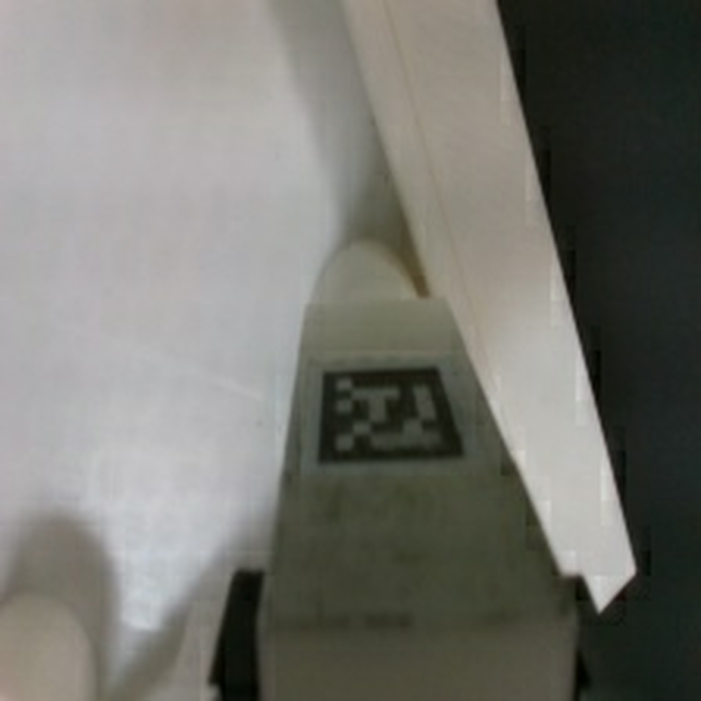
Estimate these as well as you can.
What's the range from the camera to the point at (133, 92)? 12.5 cm.
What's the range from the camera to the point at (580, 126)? 13.6 cm.
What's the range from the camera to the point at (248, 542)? 14.7 cm.
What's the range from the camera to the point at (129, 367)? 13.6 cm.
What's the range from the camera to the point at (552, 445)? 12.0 cm.
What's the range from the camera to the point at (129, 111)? 12.6 cm.
